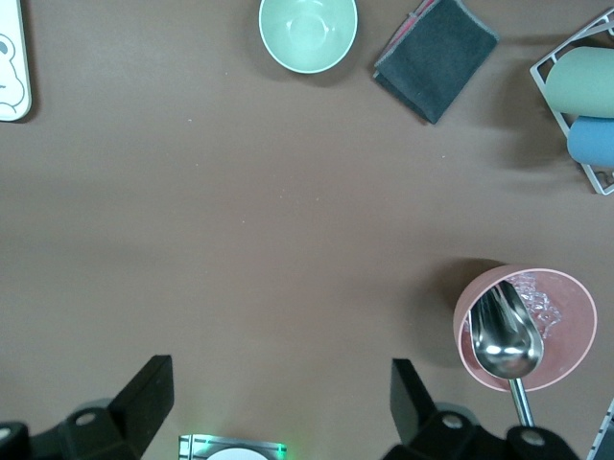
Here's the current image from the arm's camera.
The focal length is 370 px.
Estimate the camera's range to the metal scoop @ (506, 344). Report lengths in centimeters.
54.2
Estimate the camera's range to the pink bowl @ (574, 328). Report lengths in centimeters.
55.4
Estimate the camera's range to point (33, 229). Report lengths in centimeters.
56.7
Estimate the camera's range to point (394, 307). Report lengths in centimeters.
61.1
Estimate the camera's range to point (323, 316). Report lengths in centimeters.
61.4
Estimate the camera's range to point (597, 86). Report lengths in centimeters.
42.7
